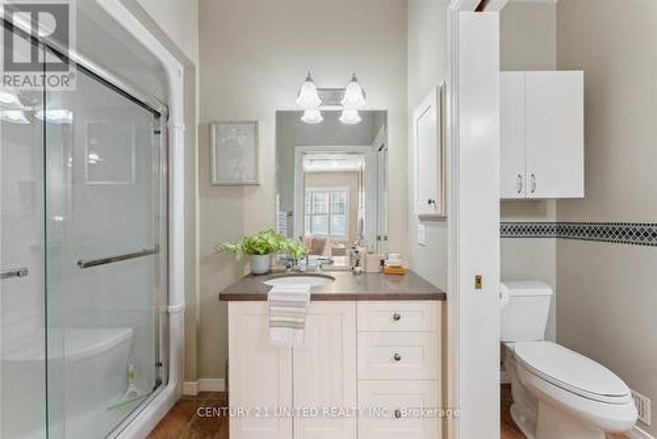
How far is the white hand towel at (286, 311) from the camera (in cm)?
152.2
